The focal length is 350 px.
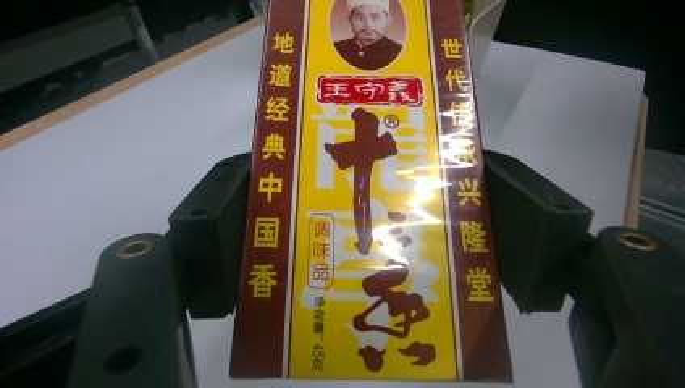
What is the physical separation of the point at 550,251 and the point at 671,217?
141.1 cm

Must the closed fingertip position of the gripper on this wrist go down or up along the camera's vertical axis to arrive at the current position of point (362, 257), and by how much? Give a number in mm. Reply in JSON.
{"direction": "down", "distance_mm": 18}

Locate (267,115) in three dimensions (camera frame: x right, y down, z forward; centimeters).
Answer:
(-1.8, -1.9, 8.4)

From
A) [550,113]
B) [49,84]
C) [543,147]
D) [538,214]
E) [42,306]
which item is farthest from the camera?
[49,84]

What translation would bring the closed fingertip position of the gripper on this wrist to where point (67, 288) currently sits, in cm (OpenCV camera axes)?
(-18.5, 6.6, 12.0)

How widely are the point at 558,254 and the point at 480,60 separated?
14.22 inches

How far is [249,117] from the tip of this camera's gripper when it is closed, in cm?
28.8

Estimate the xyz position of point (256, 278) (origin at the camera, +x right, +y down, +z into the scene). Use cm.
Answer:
(-1.7, 1.7, 7.0)

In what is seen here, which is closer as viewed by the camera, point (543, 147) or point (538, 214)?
point (538, 214)

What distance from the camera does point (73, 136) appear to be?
35.2cm

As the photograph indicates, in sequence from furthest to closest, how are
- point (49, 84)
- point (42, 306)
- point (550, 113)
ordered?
point (49, 84) → point (550, 113) → point (42, 306)

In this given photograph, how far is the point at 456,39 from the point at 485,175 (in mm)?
39

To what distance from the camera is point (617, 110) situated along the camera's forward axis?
354mm

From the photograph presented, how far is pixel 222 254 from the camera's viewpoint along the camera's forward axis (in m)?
0.065

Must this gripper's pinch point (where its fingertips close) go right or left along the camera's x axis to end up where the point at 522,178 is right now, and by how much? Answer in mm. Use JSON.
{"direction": "right", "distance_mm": 32}

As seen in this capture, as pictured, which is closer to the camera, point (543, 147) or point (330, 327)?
point (330, 327)

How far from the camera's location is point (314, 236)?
0.073m

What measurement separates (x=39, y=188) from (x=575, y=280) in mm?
383

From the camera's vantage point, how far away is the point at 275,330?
0.220 ft

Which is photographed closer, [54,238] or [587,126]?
[54,238]

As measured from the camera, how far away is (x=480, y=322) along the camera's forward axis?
0.224 feet

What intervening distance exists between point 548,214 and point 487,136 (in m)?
0.294

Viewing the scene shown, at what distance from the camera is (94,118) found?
0.373 m

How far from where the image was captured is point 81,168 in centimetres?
31.5

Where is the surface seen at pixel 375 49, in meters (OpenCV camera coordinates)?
(0.009, -0.038, 0.091)

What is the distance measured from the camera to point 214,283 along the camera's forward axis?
0.216 ft
